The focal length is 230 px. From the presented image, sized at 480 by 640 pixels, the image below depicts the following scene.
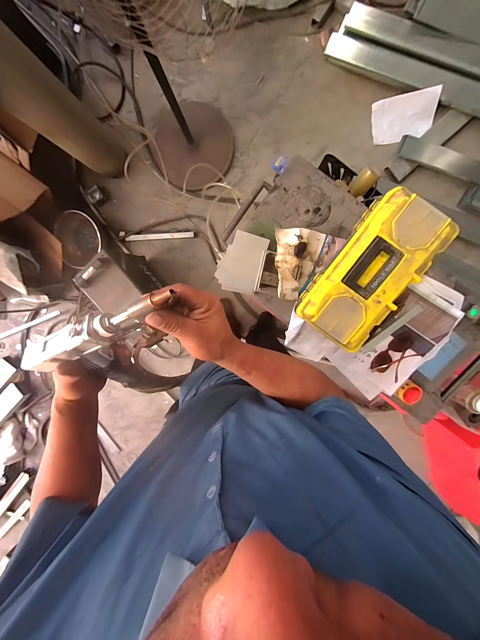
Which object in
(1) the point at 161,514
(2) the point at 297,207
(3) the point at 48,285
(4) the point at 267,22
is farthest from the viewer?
(3) the point at 48,285

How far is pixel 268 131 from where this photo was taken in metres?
1.33

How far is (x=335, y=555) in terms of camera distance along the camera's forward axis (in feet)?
0.58

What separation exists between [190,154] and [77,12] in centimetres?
117.3

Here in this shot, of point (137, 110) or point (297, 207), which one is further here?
point (137, 110)

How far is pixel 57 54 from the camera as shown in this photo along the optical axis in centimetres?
138.0

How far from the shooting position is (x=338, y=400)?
35.6cm

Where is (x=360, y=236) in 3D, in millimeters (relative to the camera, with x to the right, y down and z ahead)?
(276, -193, 526)

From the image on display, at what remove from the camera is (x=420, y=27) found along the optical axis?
1.22m

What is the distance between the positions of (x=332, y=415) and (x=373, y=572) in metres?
0.17

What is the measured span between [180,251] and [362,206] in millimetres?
1077

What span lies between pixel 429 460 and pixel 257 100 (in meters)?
2.42

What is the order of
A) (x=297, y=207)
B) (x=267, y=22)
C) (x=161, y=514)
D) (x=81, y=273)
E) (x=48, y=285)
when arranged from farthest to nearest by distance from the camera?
(x=48, y=285), (x=267, y=22), (x=81, y=273), (x=297, y=207), (x=161, y=514)

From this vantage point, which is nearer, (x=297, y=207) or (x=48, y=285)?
(x=297, y=207)

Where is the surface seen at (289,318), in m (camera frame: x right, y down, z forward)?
(0.155, -0.005, 0.712)

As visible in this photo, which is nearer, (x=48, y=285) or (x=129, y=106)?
(x=129, y=106)

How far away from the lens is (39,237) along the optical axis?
1382 mm

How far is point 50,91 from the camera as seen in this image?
934 millimetres

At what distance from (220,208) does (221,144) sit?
36.0 centimetres

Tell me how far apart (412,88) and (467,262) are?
1.02m

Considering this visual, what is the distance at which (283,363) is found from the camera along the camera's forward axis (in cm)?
35.5

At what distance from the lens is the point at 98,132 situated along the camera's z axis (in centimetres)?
115.9

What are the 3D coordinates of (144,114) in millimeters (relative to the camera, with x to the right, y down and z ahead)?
(-580, -1241, 1386)
